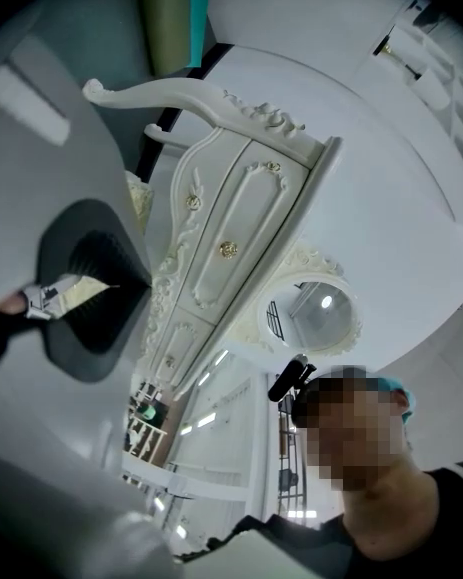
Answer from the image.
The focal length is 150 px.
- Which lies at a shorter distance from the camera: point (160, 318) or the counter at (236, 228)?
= counter at (236, 228)
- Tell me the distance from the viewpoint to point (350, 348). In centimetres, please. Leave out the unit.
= 77.6
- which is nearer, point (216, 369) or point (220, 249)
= point (220, 249)
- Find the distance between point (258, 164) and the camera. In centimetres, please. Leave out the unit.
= 19.9
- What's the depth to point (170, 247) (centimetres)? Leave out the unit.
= 29.5
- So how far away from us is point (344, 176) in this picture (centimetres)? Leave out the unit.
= 46.0
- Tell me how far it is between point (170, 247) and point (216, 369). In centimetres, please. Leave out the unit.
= 635.6
